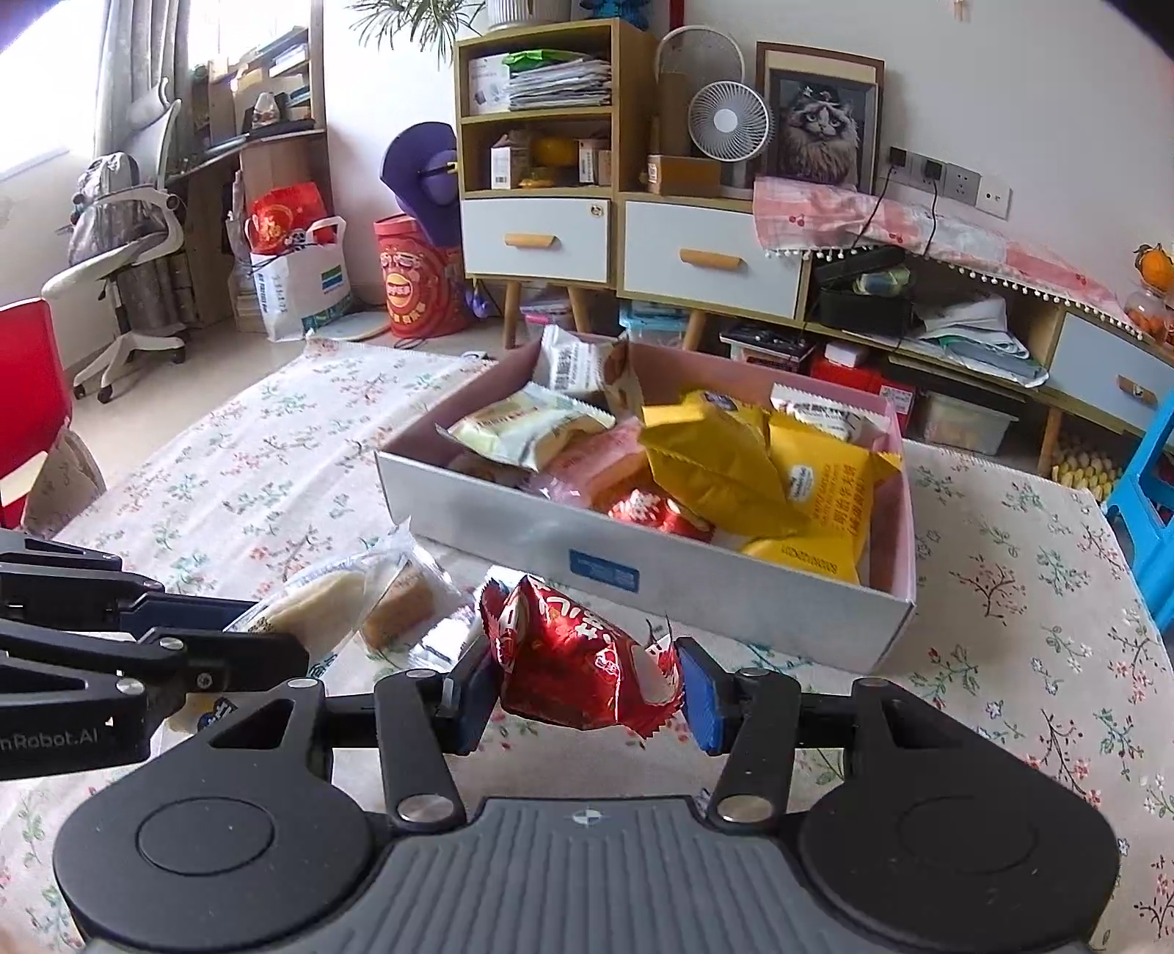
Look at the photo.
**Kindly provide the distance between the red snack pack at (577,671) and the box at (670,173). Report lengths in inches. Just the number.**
41.8

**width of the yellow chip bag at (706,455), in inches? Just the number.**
1.7

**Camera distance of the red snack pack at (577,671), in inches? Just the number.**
4.9

